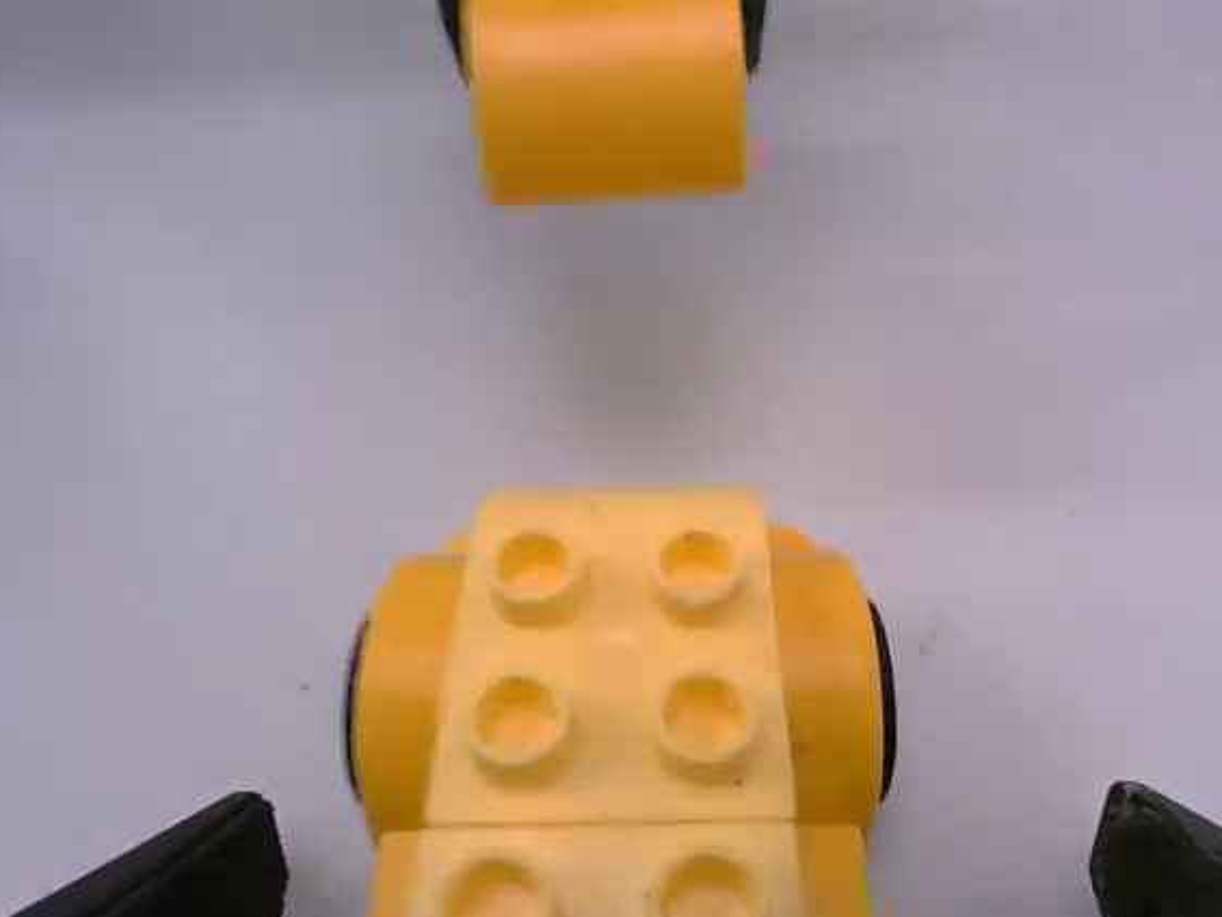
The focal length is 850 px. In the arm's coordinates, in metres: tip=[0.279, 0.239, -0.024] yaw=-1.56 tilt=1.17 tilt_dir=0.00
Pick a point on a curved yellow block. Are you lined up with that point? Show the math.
Curved yellow block: at (606, 96)
Spot straight below the gripper: (685, 837)
Gap right in the picture ≈ -0.011 m
Gap up in the picture ≈ 0.071 m
Picture right, in the arm's axes = (cos(yaw), sin(yaw)) = (cos(-1.56), sin(-1.56)) = (0.011, -1.000)
Picture up, in the arm's axes = (-sin(yaw), cos(yaw)) = (1.000, 0.011)
Move = gap right × picture right + gap up × picture up = -0.011 × (0.011, -1.000) + 0.071 × (1.000, 0.011) = (0.071, 0.012) m
Target = tip + move = (0.279, 0.239) + (0.071, 0.012) = (0.350, 0.251) m
Distance to move = √(0.071² + 0.012²) = 0.072 m
Lined up (within 0.02 m)? 0.072 ≥ 0.02, so no
